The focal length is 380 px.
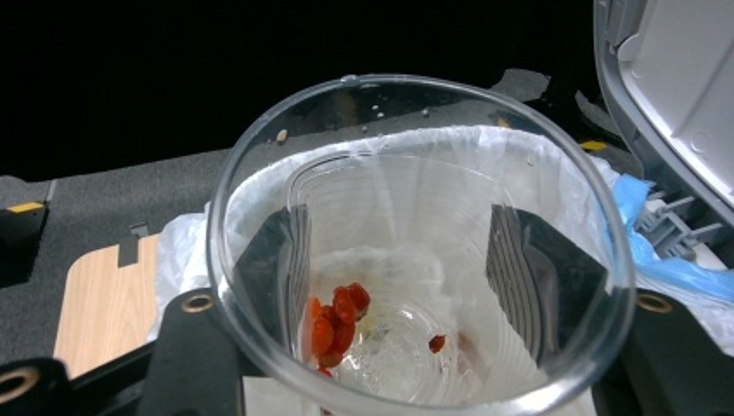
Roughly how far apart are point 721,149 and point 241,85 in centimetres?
112.9

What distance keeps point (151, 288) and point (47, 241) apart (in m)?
1.093

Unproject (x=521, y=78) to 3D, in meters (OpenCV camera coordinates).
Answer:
(0.680, -0.562, 1.638)

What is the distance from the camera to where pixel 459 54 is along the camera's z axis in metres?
1.321

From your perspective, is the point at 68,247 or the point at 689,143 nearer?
the point at 689,143

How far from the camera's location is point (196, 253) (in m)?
0.157

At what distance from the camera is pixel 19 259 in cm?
113.4

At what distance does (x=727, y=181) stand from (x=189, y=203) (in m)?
1.348

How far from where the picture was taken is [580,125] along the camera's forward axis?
1553 mm

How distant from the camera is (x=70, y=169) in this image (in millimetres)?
1151

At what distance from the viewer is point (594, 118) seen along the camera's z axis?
5.139 feet

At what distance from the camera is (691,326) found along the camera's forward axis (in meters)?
0.062

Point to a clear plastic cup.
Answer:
(421, 252)

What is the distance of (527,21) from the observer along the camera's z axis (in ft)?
4.491

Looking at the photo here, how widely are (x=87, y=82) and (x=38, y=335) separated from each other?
0.687m

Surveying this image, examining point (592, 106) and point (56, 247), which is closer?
point (56, 247)

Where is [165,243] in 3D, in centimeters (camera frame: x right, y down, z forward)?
(-9.9, 1.8, 18.5)

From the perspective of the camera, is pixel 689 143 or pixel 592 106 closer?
pixel 689 143
